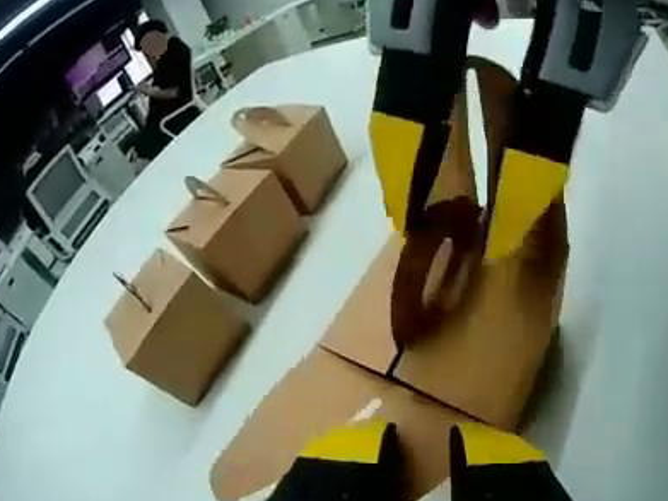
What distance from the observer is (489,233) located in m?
0.113

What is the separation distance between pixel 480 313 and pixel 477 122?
1.069 feet

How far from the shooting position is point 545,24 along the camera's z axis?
7.5 centimetres

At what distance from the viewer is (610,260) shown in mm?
208

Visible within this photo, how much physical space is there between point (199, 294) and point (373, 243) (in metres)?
0.160

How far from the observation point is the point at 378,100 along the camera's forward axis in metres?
0.118

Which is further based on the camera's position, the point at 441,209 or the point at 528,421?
the point at 528,421

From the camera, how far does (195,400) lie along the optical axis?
29.0 cm

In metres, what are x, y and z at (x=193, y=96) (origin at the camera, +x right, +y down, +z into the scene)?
(-0.950, -0.972, 2.067)

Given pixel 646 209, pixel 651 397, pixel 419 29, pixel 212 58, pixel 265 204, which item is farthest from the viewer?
pixel 212 58

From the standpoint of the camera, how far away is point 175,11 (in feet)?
14.726

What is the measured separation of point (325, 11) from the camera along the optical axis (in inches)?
157.98

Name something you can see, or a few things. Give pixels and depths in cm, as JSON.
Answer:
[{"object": "white table", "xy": [643, 317], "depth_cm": 17.1}, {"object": "paper box", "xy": [463, 317], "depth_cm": 14.1}]

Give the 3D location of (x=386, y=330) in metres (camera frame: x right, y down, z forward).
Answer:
(0.022, 0.034, 0.149)

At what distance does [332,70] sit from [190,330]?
0.683 m

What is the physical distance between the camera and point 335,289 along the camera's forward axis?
0.310 metres

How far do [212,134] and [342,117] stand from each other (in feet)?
1.356

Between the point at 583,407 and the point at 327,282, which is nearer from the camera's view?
the point at 583,407
